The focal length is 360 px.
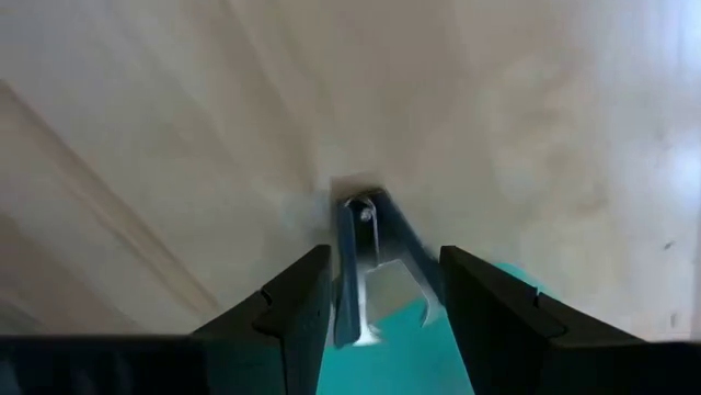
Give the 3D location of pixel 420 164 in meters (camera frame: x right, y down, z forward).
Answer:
(0.025, -0.014, 0.133)

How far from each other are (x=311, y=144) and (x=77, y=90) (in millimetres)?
70

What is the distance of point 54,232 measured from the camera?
120mm

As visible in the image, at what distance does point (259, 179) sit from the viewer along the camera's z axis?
125mm

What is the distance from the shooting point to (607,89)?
131 mm

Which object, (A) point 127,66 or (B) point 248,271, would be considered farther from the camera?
(B) point 248,271

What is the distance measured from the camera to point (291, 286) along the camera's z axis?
7.3 centimetres

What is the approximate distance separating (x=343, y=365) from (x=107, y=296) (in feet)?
0.351

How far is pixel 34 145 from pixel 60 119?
0.49 inches

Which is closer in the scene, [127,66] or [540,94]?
[127,66]

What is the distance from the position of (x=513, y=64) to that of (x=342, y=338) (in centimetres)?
13.0

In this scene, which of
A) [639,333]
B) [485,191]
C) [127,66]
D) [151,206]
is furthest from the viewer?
[639,333]

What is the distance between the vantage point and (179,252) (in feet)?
0.435

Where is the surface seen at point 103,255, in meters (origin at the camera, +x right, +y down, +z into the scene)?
(-0.091, 0.020, 0.128)

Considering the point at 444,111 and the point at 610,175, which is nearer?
the point at 444,111

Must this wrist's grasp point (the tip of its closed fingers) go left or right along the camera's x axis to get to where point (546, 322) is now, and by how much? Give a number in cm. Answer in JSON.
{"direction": "right", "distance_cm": 2.3}

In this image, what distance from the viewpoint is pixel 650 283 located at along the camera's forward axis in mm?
192

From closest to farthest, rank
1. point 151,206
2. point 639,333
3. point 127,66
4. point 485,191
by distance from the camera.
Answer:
point 127,66, point 151,206, point 485,191, point 639,333

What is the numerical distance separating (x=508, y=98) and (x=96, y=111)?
0.443 feet

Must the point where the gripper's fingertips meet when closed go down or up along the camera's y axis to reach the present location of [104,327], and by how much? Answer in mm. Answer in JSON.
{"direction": "down", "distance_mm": 32}

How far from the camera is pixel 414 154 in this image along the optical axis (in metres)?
0.130

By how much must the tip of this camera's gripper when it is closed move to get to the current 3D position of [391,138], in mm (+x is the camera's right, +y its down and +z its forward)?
(4, -41, 16)

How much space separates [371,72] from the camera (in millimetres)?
114

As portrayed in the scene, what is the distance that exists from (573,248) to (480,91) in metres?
0.097

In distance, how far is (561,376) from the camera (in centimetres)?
5.2

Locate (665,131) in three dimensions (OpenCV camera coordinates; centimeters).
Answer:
(12.9, -2.9, 14.5)

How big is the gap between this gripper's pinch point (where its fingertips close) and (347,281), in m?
0.038
